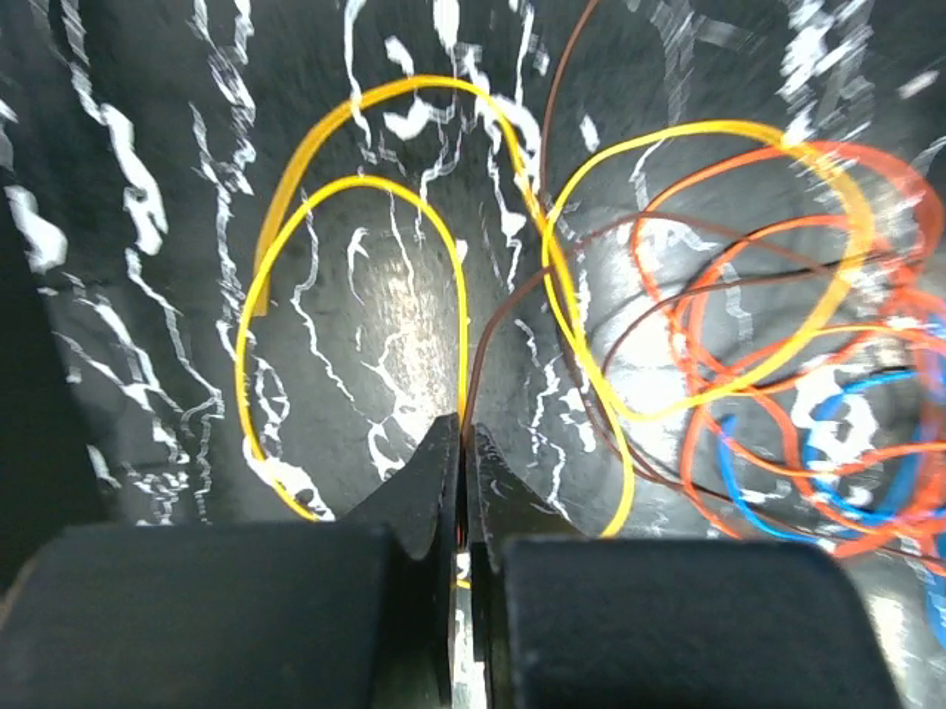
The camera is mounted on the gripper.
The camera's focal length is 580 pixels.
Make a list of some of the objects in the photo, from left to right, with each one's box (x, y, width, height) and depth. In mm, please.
yellow wire: [540, 120, 334, 302]; 191 mm
orange wire: [630, 142, 316, 434]; 207 mm
blue wire: [717, 417, 100, 127]; 216 mm
blue wire: [803, 371, 125, 155]; 215 mm

